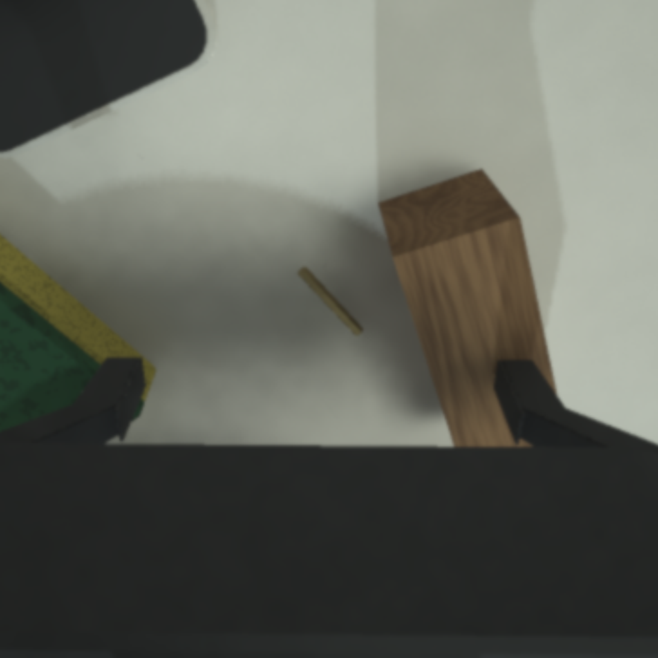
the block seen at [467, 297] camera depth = 16.2 cm.
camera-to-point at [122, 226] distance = 18.9 cm.
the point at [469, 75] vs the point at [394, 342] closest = The point at [469, 75].
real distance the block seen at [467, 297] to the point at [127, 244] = 10.4 cm.
